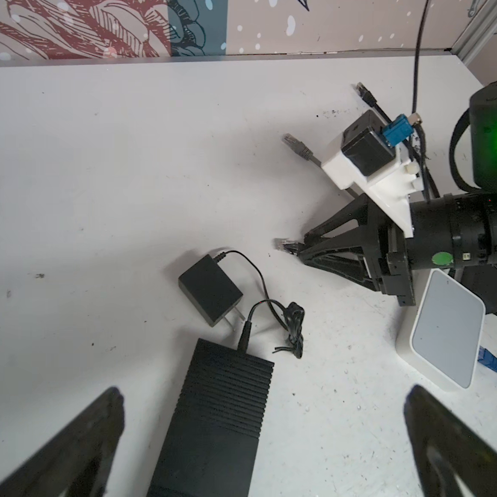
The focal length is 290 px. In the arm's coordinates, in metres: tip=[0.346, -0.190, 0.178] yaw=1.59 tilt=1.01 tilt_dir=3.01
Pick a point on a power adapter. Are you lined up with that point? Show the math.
Power adapter: at (209, 290)
Where the gripper would land if lowered straight down: (215, 408)
Gap right in the picture: about -0.011 m
Gap up in the picture: about 0.083 m
Picture right, in the arm's axes = (cos(yaw), sin(yaw)) = (cos(1.59), sin(1.59)) = (-0.019, 1.000)
Picture up, in the arm's axes = (-sin(yaw), cos(yaw)) = (-1.000, -0.019)
Move = gap right * picture right + gap up * picture up = -0.011 * (-0.019, 1.000) + 0.083 * (-1.000, -0.019) = (-0.083, -0.013) m
Target = tip + move = (0.346, -0.190) + (-0.083, -0.013) = (0.263, -0.203) m
Distance to move = sqrt((-0.083)^2 + (-0.013)^2) = 0.084 m
Lined up (within 0.02 m)? 0.084 >= 0.02, so no
